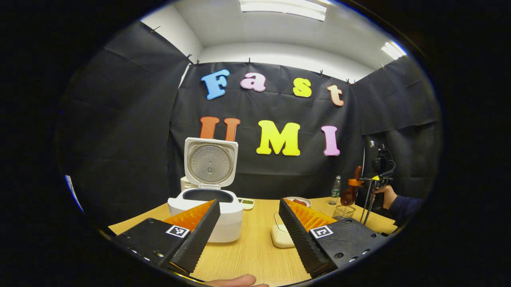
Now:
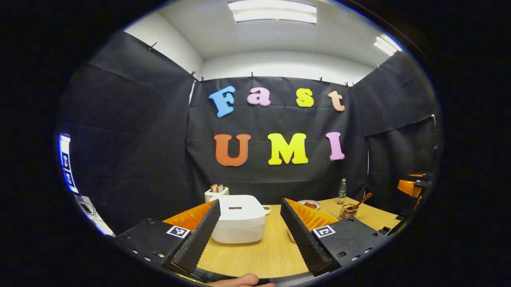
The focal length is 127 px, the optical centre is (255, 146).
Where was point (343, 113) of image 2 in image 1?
[342, 108]
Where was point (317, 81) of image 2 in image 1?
[317, 73]
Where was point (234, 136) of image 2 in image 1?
[223, 119]
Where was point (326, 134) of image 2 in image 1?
[322, 128]
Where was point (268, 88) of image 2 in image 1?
[264, 74]
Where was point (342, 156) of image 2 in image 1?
[337, 152]
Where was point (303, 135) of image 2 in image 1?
[297, 126]
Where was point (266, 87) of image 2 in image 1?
[263, 73]
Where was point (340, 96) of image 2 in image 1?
[340, 91]
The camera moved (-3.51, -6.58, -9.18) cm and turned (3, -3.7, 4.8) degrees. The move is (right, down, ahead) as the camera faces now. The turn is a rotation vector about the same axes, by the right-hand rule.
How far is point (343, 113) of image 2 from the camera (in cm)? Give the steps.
Match in image 1: (342, 108)
Lens distortion: too large to triangulate
Depth by eye ~ 108.2 cm
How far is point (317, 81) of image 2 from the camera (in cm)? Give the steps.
Match in image 1: (317, 73)
Lens distortion: too large to triangulate
Depth by eye ~ 116.1 cm
